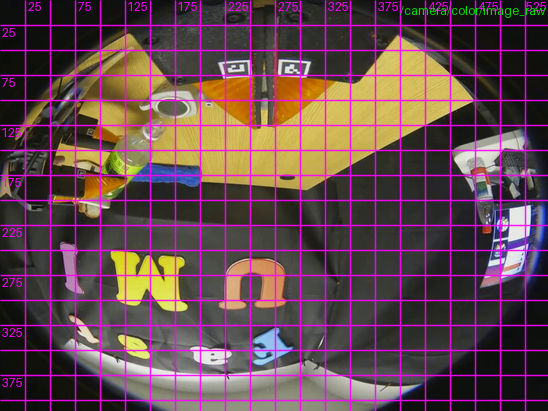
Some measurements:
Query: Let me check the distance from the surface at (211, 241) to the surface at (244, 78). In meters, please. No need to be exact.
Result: 0.71
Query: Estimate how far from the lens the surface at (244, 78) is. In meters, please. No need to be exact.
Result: 0.07
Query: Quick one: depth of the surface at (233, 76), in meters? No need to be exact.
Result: 0.06
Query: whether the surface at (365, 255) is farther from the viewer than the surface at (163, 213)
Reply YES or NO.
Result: YES.
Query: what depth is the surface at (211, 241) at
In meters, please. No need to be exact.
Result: 0.69
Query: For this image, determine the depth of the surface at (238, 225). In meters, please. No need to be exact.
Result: 0.73
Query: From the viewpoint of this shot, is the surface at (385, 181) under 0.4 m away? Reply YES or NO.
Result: NO.
